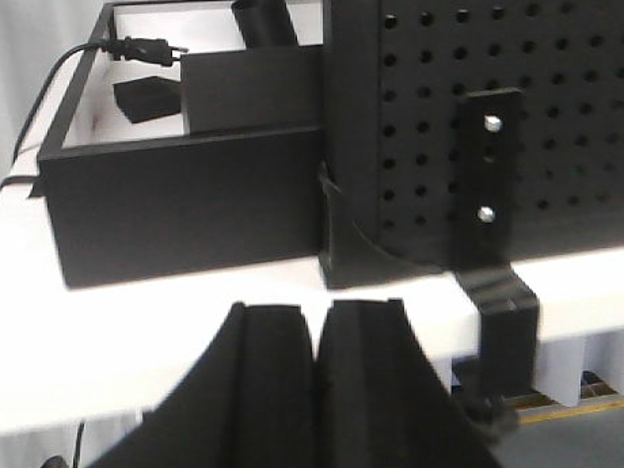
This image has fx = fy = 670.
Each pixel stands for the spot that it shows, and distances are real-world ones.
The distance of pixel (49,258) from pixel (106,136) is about 142 millimetres.
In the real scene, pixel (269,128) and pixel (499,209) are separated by 118 millimetres, point to point.
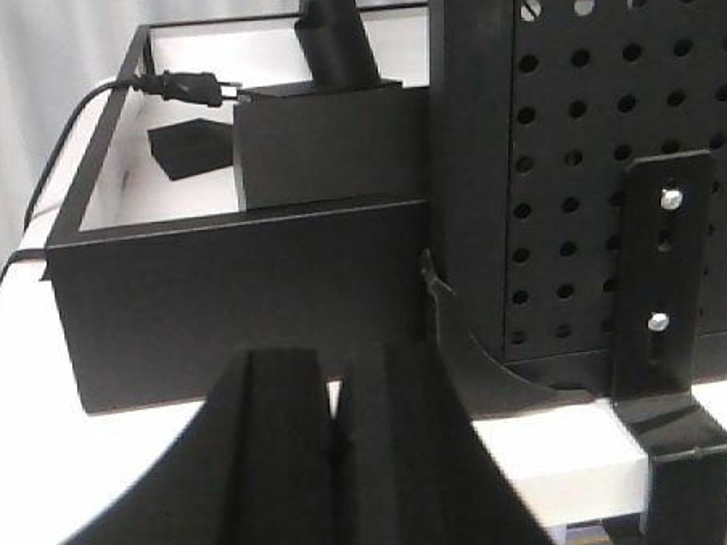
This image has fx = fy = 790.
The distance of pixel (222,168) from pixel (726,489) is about 313 millimetres.
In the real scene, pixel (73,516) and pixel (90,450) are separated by 28 millimetres, point to point.
